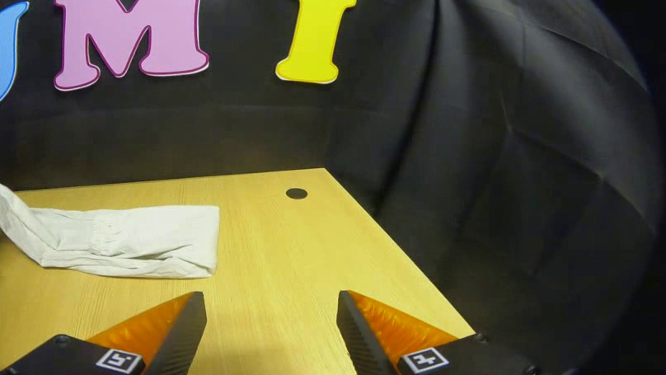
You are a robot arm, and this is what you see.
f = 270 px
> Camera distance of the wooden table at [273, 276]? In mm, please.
~406 mm
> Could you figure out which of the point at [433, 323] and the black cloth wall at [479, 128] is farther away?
the black cloth wall at [479, 128]
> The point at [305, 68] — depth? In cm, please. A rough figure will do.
~57 cm
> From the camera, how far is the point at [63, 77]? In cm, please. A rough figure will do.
~29 cm
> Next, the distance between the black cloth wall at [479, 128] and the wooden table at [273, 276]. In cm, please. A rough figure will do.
~65 cm
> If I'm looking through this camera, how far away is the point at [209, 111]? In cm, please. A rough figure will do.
~54 cm
